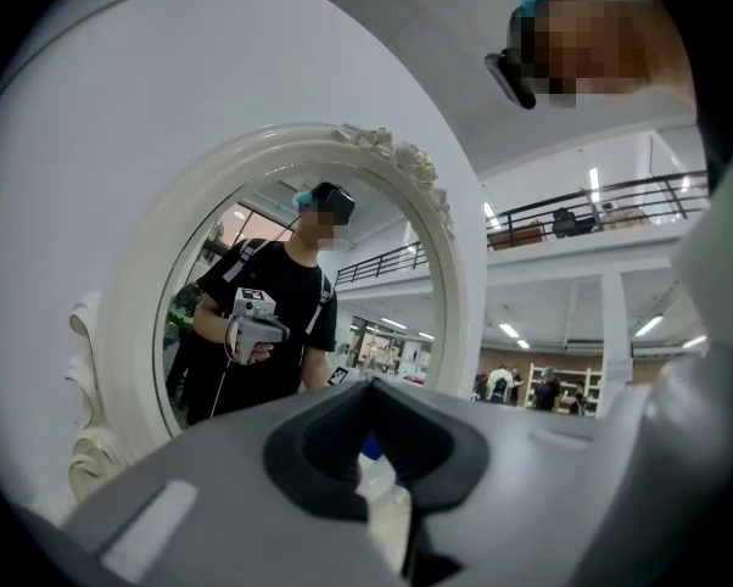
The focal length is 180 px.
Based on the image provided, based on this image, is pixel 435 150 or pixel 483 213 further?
pixel 483 213

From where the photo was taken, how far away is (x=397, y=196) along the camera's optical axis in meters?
0.341

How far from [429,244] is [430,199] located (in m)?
0.097

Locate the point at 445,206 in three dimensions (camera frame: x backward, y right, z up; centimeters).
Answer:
(-33.8, 16.0, 17.8)

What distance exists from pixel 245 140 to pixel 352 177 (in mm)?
191

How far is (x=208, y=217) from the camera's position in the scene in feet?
0.507

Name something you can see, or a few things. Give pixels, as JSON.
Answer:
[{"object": "mirror", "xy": [287, 306]}]

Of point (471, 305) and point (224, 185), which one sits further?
point (471, 305)

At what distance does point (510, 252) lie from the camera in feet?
6.878

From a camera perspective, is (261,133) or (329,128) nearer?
(261,133)

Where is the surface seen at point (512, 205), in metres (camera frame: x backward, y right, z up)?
(-3.271, 3.283, 1.984)

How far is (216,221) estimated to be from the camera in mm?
174

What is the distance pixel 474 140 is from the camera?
274.5 centimetres

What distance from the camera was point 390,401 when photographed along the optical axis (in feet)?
0.292

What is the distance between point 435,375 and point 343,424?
0.342m

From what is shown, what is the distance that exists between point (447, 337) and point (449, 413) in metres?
0.345

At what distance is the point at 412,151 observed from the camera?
10.95 inches

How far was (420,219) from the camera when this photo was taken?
0.364 m
